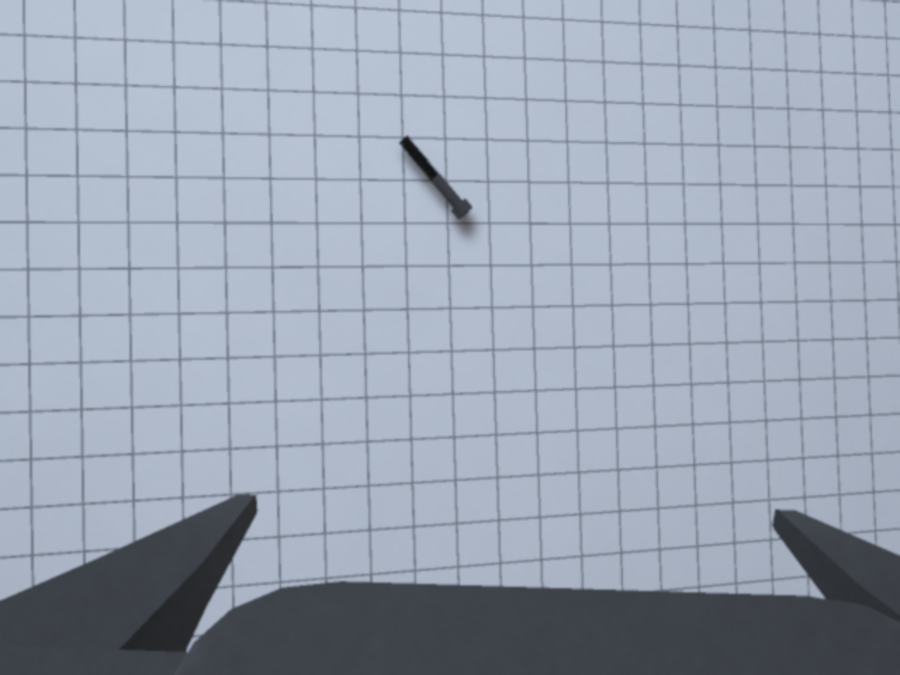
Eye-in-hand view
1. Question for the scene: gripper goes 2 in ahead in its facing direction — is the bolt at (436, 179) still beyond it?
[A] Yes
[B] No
[A]
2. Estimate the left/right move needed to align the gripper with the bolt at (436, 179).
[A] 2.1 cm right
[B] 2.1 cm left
[B]
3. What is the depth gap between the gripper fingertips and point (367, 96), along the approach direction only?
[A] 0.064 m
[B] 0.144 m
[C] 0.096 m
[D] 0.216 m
[B]
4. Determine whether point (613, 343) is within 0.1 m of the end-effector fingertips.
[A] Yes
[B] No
[B]
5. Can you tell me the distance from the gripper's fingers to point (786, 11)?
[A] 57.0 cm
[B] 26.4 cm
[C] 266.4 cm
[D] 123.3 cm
[B]
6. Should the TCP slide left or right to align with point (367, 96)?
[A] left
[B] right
[A]
